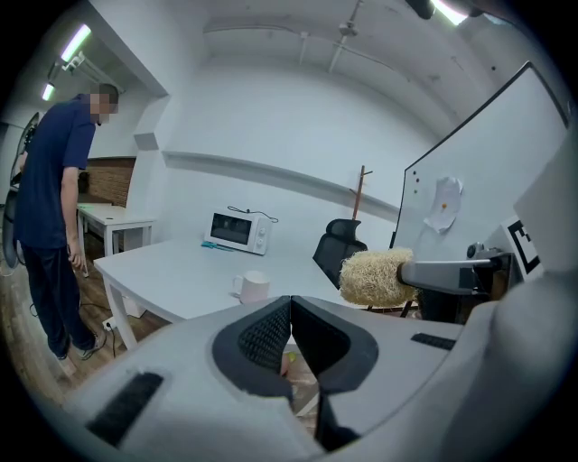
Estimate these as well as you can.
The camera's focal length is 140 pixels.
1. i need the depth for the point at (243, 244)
858 millimetres
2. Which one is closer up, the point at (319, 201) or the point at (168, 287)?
The point at (168, 287)
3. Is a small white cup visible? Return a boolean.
True
